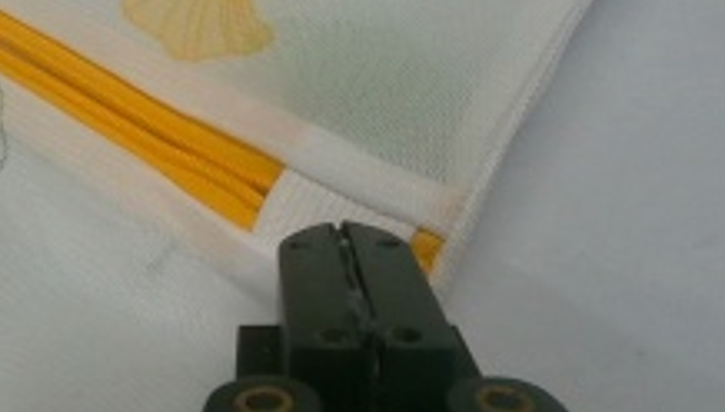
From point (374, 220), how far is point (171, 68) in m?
0.051

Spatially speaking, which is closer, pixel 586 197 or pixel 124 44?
pixel 586 197

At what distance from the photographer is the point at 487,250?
0.110m

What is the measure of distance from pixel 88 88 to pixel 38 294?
4.1cm

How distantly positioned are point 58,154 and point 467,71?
73 mm

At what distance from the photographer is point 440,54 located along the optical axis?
4.97 inches

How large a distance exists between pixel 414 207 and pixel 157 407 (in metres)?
0.048

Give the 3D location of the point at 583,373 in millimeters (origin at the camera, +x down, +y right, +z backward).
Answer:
(23, 30, -102)

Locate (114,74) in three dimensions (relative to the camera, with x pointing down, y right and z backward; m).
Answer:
(-0.024, -0.046, -0.132)

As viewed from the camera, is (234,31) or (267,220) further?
(234,31)

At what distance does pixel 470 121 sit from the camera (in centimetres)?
12.0

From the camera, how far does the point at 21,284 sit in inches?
4.53

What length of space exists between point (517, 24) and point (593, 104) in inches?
0.77

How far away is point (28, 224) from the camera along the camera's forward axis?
0.120 meters

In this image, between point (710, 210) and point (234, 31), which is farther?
point (234, 31)

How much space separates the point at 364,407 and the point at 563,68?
74mm

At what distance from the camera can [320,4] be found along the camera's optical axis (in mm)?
133

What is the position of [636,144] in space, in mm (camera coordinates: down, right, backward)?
(-9, 41, -117)

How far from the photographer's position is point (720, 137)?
116mm

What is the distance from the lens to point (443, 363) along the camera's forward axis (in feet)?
0.235

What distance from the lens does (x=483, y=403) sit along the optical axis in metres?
0.068
